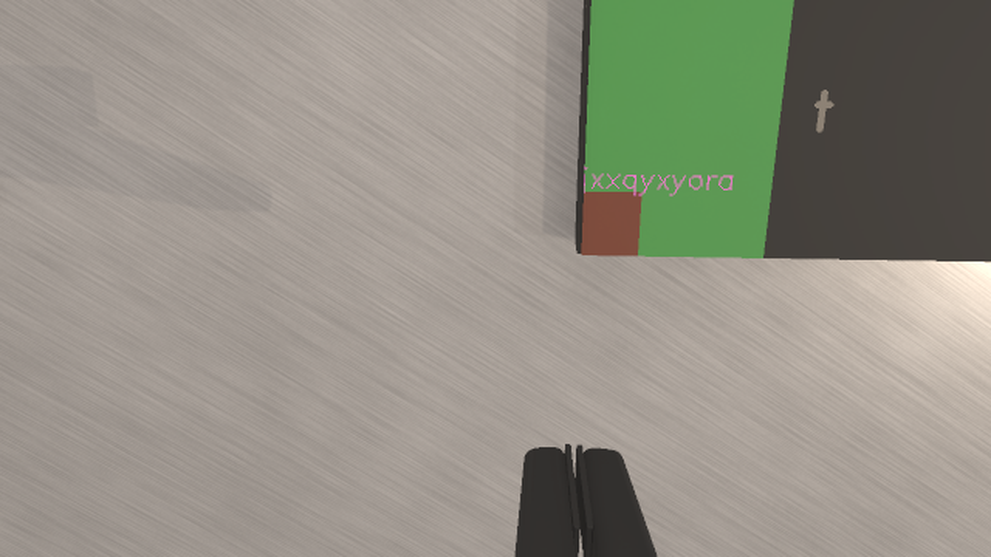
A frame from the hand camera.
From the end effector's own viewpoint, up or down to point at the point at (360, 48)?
up
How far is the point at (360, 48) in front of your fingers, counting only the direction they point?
88 millimeters
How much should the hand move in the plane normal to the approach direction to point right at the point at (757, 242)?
right: 46 millimeters and up: 12 millimeters
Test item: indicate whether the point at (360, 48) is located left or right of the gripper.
left
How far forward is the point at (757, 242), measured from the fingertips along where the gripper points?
76 millimeters
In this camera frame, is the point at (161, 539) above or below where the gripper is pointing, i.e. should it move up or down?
down
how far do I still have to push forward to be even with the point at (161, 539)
92 millimeters
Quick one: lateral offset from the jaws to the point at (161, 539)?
left: 110 millimeters
